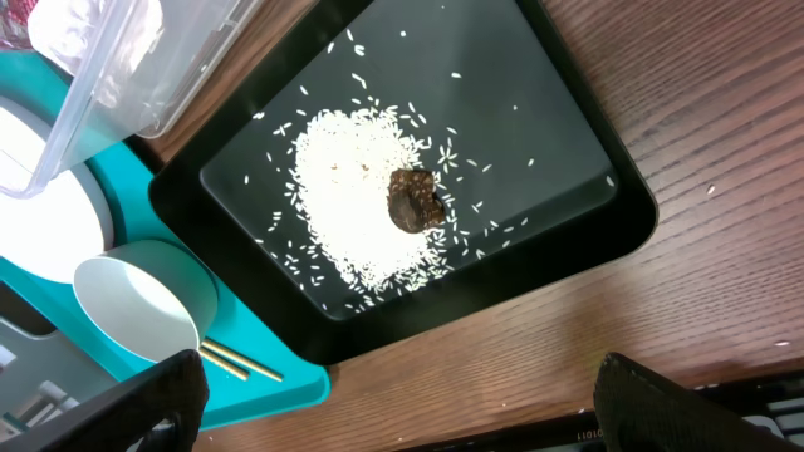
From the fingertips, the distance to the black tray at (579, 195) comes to 18.7 centimetres.
